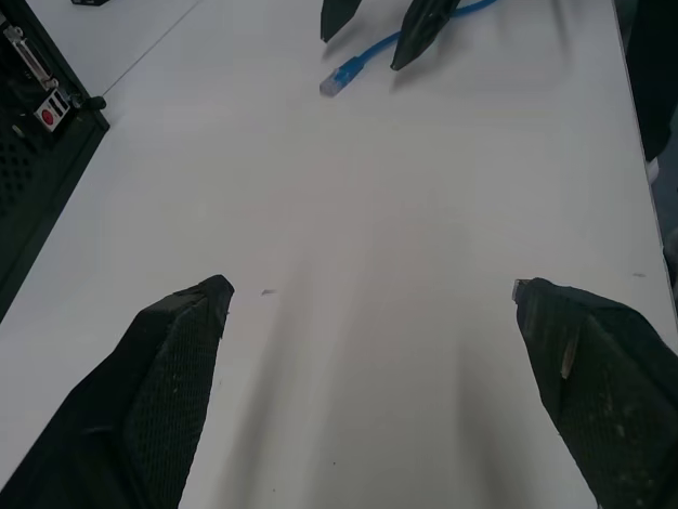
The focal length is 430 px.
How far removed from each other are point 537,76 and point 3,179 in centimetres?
31.0

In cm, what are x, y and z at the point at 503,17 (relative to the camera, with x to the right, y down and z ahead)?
(11.9, -17.3, 30.7)

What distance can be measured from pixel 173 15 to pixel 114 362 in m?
0.45

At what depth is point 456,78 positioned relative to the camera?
27.2cm

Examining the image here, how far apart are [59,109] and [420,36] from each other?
0.736 feet

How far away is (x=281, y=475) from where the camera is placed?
0.15 metres

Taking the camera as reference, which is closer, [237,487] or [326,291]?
[237,487]

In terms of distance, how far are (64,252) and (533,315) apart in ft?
0.79

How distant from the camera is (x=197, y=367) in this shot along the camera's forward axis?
81mm

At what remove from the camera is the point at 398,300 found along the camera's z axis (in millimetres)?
182

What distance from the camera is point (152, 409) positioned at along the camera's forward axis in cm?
6.2

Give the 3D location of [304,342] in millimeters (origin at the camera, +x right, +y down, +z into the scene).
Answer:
(-14, 37, 177)

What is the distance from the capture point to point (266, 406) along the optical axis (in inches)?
6.41

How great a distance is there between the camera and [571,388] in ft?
0.25

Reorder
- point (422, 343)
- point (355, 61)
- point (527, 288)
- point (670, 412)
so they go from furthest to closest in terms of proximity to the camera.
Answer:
point (355, 61) → point (422, 343) → point (527, 288) → point (670, 412)

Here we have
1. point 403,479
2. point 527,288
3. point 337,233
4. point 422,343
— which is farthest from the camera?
point 337,233

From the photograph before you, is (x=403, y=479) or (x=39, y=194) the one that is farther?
(x=39, y=194)

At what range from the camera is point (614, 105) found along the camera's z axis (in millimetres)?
239

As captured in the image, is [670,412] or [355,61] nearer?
[670,412]

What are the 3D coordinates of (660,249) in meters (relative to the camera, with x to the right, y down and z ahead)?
(0.137, -0.002, 0.180)

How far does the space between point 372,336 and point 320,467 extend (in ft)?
0.17

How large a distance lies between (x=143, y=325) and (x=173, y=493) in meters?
0.03

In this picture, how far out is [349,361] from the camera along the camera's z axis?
169 millimetres
